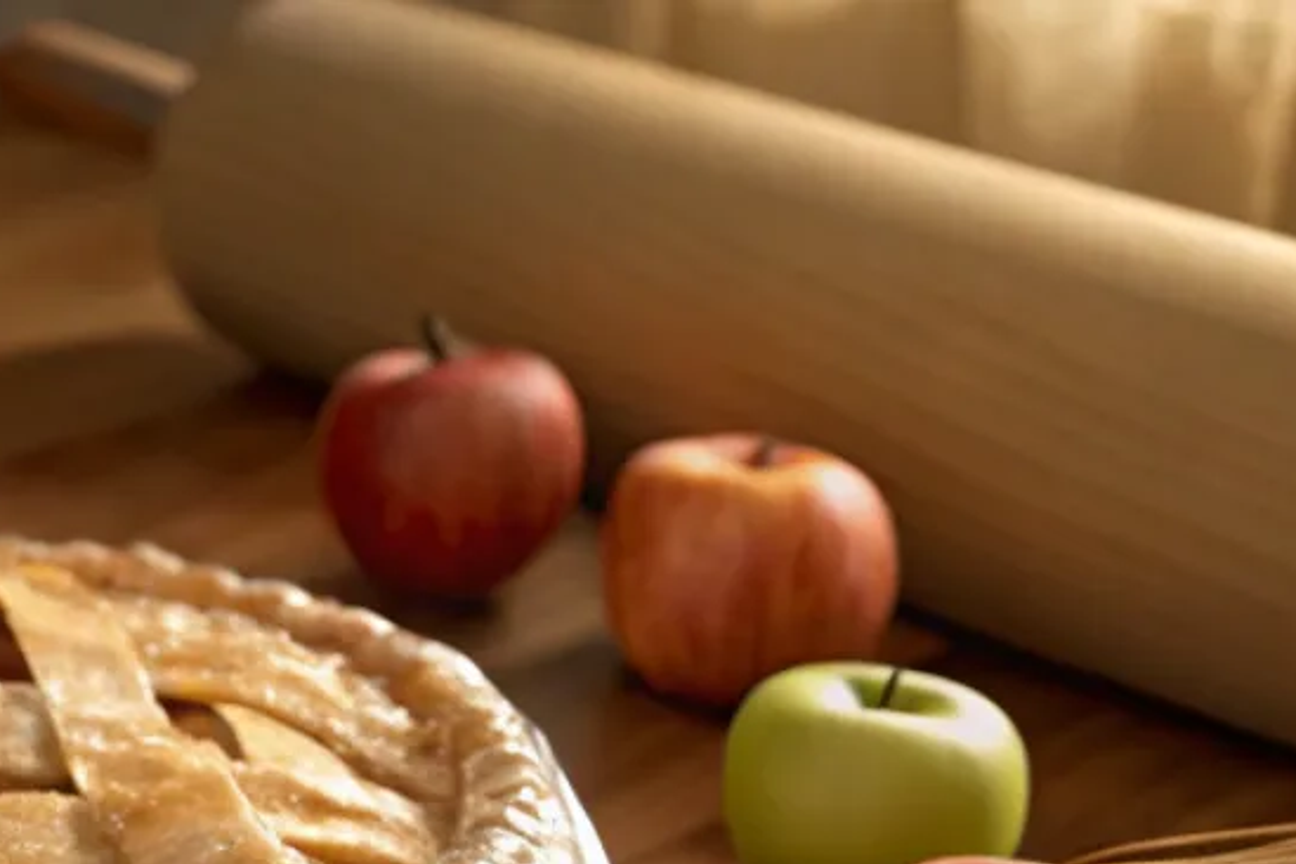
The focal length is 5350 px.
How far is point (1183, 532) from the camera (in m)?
1.315
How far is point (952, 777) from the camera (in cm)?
122.2
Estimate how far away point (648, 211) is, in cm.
144.0
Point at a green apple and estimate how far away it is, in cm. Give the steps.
Pixel: (865, 780)
Edge pixels: (723, 806), (1025, 754)
Size in the image = √((1025 − 723)² + (806 − 754)²) = 306 px
Actual size ≈ 7.1 cm
Depth = focal length × actual size / size in the image = 5350 × 7.1 / 306 = 124.1 cm
